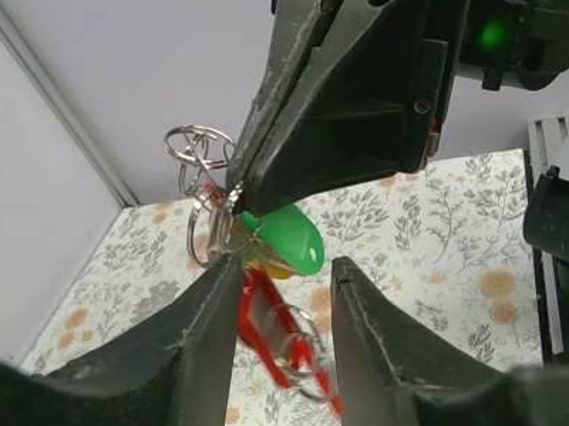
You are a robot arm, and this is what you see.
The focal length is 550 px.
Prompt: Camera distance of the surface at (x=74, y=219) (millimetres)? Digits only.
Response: 979

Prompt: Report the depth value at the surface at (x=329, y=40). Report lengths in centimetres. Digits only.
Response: 16.6

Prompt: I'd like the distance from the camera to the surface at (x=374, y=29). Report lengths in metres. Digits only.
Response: 0.166

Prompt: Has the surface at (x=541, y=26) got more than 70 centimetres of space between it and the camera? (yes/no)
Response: no

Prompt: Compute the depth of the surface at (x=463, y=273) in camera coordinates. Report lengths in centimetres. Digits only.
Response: 63.1

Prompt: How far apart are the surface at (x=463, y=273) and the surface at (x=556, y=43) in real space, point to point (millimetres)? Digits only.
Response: 382

